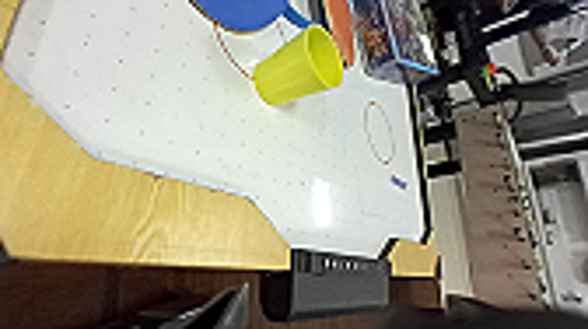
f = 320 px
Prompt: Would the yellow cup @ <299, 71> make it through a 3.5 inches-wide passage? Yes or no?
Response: Yes

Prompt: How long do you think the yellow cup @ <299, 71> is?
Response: Approximately 101 millimetres

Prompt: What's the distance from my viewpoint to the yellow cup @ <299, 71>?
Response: Approximately 334 millimetres

